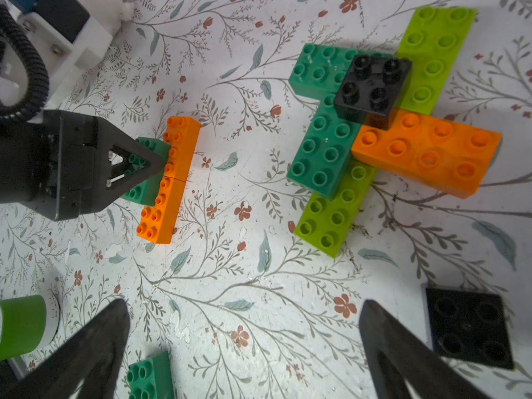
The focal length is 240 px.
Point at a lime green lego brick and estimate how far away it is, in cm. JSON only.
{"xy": [437, 28], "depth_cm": 14.7}
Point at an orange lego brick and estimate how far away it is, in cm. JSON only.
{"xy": [440, 152], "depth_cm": 13.3}
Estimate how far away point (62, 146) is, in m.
0.155
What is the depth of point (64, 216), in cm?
15.9
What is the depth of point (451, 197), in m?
0.157
